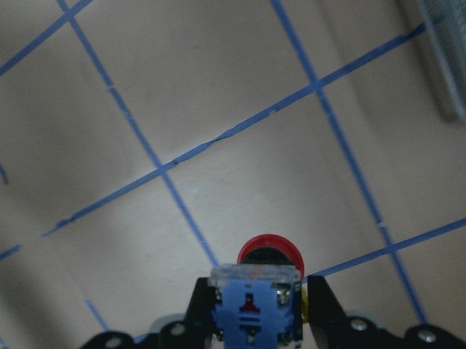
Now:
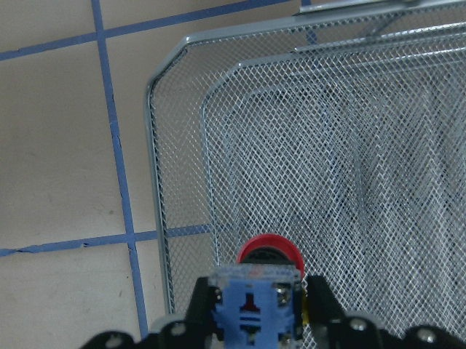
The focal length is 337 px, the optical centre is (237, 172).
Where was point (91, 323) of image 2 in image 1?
[302, 175]
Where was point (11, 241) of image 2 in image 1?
[206, 134]
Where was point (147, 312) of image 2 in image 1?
[351, 146]
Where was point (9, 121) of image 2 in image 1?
[162, 26]
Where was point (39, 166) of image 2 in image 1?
[206, 56]
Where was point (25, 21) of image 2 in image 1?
out of view
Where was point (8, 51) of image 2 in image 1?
out of view
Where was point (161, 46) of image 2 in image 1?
out of view
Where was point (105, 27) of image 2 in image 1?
out of view
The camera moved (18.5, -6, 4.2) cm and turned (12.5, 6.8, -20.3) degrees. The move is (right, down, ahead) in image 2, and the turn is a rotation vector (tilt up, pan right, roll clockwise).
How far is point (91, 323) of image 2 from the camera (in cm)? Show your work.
Same point in image 1: (302, 175)
Lens distortion: small
Without the rotation = (302, 175) rotated by (-12.5, -6.8, 20.3) degrees = (245, 264)
Shift in x = 245 - 91 = 154 px
Pixels from centre = 245 - 237 = 8 px
Depth = (focal length * move right - pixels from centre * move ahead) / shift = (337 * 18.5 - 8 * 4.2) / 154 = (6234.5 - 33.6) / 154 = 6200.9 / 154 = 40.3 cm
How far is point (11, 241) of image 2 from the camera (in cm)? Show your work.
Same point in image 1: (206, 134)
Lens distortion: small
Without the rotation = (206, 134) rotated by (-12.5, -6.8, 20.3) degrees = (168, 191)
Shift in x = 168 - 11 = 157 px
Pixels from centre = 168 - 237 = -69 px
Depth = (focal length * move right - pixels from centre * move ahead) / shift = (337 * 18.5 - (-69) * 4.2) / 157 = (6234.5 - (-289.8)) / 157 = 6524.3 / 157 = 41.6 cm
